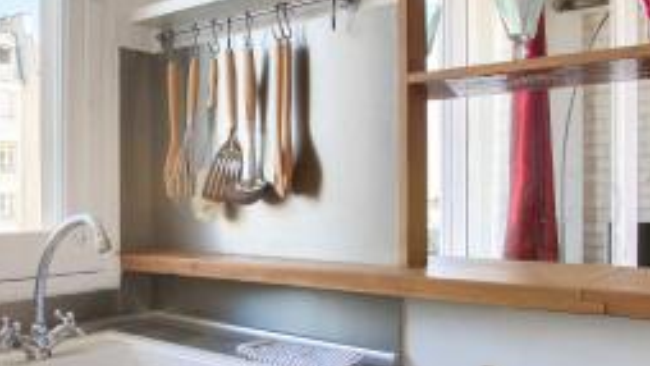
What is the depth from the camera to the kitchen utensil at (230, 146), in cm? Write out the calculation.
Edge pixels: (232, 48), (209, 201)
True size across the line of sight ≈ 37.3 cm
Size in the image = √((232 - 209)² + (201 - 48)²) = 155 px
Focal length ≈ 650 px
Distance from the camera = focal length · true size / size in the image = 650 · 37.3 / 155 = 156.4 cm
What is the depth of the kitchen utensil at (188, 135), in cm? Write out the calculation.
Edge pixels: (193, 53), (184, 198)
True size across the line of sight ≈ 36.9 cm
Size in the image = √((193 - 184)² + (198 - 53)²) = 145 px
Distance from the camera = focal length · true size / size in the image = 650 · 36.9 / 145 = 165.4 cm
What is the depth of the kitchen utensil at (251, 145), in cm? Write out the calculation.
Edge pixels: (254, 48), (244, 205)
True size across the line of sight ≈ 37.0 cm
Size in the image = √((254 - 244)² + (205 - 48)²) = 157 px
Distance from the camera = focal length · true size / size in the image = 650 · 37.0 / 157 = 153.2 cm
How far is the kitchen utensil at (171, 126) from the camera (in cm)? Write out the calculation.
Edge pixels: (174, 56), (171, 197)
True size across the line of sight ≈ 36.3 cm
Size in the image = √((174 - 171)² + (197 - 56)²) = 141 px
Distance from the camera = focal length · true size / size in the image = 650 · 36.3 / 141 = 167.3 cm
